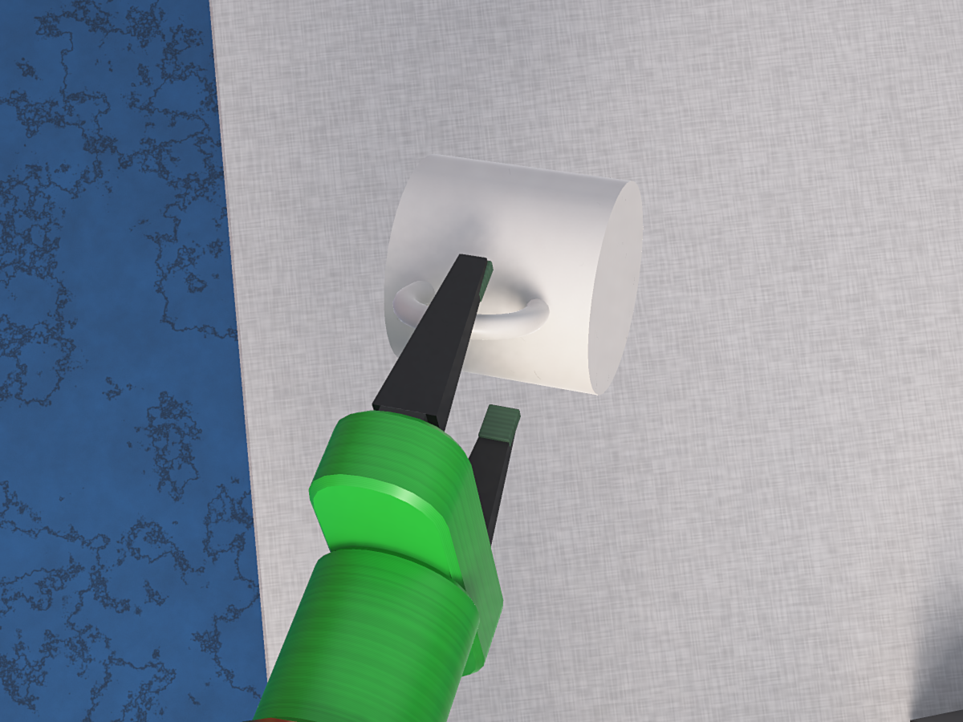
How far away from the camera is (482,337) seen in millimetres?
627

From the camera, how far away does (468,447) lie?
3.321 feet

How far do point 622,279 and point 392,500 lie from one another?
0.598 ft

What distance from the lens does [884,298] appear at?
1.029 meters

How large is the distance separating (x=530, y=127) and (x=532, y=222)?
0.401m

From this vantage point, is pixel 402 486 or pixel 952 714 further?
pixel 952 714

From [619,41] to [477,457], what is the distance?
0.440 m

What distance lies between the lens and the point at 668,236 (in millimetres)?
1035

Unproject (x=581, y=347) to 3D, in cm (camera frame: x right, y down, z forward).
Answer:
(3.9, -0.5, 65.4)

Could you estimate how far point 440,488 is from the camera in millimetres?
564

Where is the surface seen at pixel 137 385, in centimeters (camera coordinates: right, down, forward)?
(-37.3, 2.7, 180.4)

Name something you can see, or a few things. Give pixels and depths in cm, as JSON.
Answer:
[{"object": "mug", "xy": [538, 261], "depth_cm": 65.0}]

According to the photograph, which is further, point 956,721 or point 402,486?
point 956,721

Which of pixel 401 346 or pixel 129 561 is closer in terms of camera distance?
pixel 401 346

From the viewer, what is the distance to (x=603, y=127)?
104.6 centimetres

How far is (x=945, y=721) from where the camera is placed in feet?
3.075

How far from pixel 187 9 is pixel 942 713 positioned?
4.052 feet

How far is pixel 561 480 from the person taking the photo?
100.9 cm
